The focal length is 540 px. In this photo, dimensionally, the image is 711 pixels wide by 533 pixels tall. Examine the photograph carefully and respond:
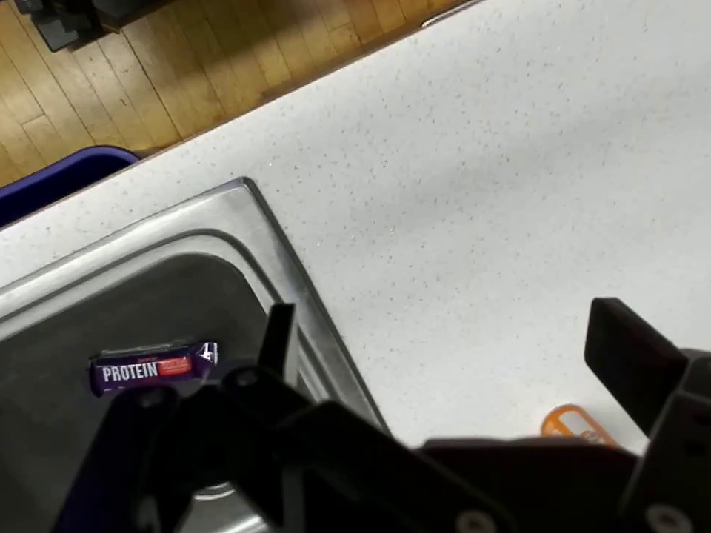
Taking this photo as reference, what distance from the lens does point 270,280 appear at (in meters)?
0.47

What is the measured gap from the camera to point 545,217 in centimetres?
50.9

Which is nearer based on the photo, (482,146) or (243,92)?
(482,146)

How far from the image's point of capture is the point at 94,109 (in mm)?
1178

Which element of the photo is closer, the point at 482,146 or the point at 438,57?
the point at 438,57

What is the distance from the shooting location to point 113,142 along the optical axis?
1.21 metres

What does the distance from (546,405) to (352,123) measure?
367 mm

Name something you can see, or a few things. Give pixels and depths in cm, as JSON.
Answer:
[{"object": "steel sink", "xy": [266, 243], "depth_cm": 46.2}, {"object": "off-white counter", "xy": [491, 186], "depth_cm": 48.7}]

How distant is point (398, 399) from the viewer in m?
0.55

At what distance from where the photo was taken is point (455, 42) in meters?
0.44

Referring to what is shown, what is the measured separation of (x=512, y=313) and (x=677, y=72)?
261mm

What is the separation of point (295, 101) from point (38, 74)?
38.72 inches

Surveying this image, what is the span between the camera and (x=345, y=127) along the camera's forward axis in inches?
17.49

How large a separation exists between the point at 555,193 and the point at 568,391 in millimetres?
222

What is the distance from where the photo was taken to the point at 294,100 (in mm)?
430

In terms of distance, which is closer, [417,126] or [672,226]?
[417,126]

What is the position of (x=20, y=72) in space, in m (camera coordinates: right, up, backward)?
(-0.711, 0.413, -1.124)

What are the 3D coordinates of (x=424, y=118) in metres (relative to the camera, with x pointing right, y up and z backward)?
(0.058, 0.125, -0.454)
